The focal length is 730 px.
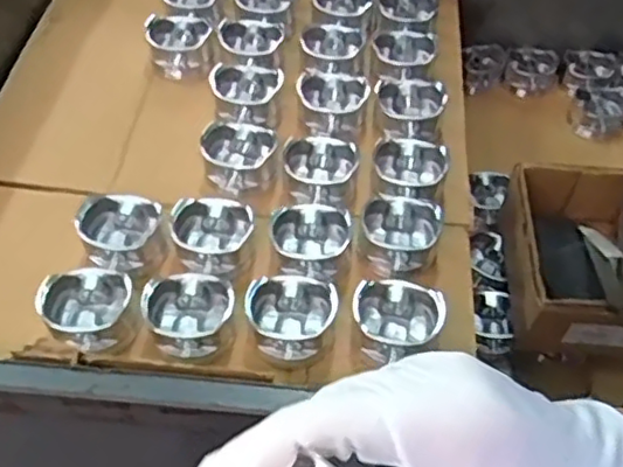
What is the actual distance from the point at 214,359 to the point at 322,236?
0.508 ft

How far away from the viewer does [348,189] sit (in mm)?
734

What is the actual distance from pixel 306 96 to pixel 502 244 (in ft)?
0.97

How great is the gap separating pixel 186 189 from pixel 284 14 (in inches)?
11.09

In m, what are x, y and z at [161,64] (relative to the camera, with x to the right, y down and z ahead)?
(-0.171, -0.194, 0.839)

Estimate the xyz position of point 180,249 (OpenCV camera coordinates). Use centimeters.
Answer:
(-12.0, 1.4, 67.1)

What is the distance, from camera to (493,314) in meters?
0.84

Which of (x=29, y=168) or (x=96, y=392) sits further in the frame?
(x=29, y=168)

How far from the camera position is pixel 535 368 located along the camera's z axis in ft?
2.66

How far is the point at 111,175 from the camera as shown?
775 millimetres

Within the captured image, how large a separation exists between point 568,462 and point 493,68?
0.89m

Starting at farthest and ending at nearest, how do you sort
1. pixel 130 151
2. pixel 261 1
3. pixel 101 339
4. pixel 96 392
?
pixel 261 1 > pixel 130 151 > pixel 101 339 > pixel 96 392

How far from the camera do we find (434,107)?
791mm

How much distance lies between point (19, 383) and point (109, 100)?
0.40 m

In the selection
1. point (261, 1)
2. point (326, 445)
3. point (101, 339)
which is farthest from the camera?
point (261, 1)

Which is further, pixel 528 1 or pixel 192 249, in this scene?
pixel 528 1

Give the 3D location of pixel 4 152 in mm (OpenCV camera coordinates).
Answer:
(-329, -87, 787)

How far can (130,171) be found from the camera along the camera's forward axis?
30.49 inches

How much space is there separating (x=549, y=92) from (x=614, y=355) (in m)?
0.42

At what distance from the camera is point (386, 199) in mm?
702

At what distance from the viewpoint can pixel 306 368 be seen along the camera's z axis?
2.048ft

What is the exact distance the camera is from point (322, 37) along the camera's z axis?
0.85m
